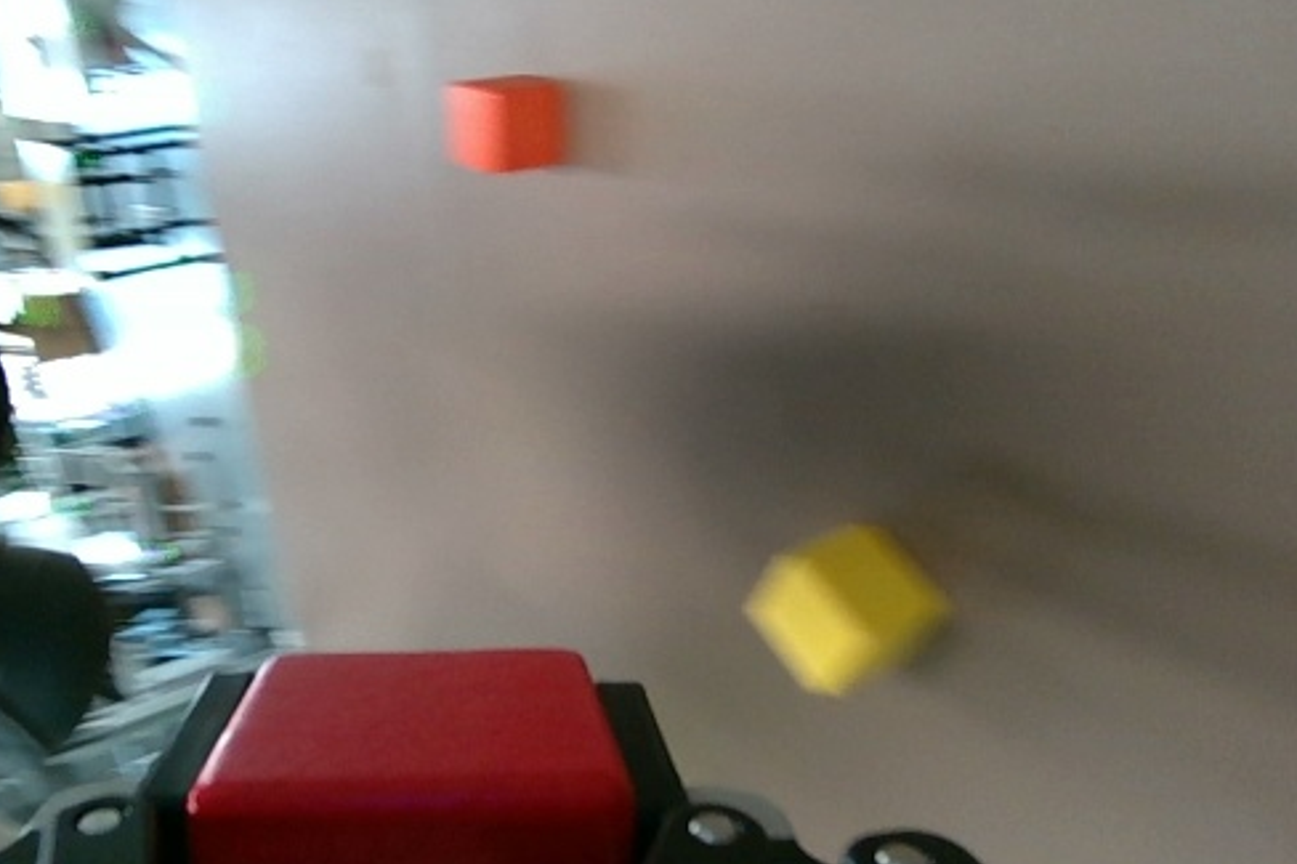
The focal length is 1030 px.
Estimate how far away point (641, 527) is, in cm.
63.6
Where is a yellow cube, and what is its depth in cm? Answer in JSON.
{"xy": [843, 607], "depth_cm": 43.2}
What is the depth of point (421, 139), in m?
0.779
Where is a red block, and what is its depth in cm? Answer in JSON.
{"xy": [410, 820], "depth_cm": 11.1}
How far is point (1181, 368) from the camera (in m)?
0.328
